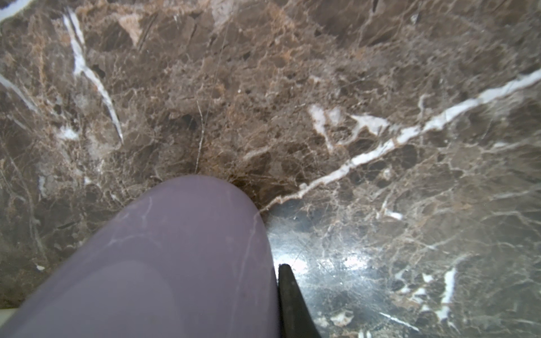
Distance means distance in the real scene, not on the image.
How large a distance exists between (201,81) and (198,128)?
1.01 inches

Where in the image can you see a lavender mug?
(175, 263)

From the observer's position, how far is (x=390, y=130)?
10.6cm

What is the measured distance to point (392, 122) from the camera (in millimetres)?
105

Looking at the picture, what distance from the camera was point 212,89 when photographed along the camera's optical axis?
0.362ft

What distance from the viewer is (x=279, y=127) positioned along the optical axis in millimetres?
112

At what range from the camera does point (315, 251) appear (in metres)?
0.128

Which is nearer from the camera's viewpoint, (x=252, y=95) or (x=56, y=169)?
(x=252, y=95)

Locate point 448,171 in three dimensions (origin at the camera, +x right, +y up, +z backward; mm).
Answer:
(102, -2, -108)

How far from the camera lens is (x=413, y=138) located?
106 millimetres

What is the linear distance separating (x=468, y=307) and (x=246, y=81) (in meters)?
0.199

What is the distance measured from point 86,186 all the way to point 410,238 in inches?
8.69

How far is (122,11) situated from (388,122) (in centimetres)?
15.9

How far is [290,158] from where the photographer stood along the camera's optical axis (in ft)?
0.378

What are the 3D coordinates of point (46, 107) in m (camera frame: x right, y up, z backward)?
(-0.145, 0.037, -0.123)

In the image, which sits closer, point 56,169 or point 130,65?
point 130,65

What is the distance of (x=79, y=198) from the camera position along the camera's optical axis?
13.7 centimetres
